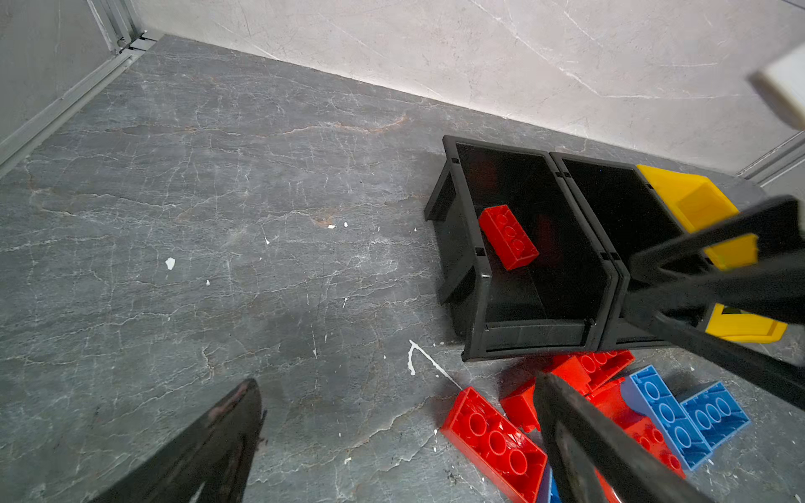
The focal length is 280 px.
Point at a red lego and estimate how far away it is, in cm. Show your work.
Position in the image: (487, 439)
Edges: (478, 468), (515, 427)
Size in pixels = sqrt((515 - 478)^2 + (468 - 427)^2) = 55 px
True size: about 3.7 cm
Distance = focal length * true size / size in pixels = 280 * 3.7 / 55 = 18.8 cm
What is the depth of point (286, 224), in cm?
27.0
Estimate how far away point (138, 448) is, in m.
0.165
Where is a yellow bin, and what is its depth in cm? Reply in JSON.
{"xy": [692, 196], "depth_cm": 36.3}
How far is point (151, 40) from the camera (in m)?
0.409
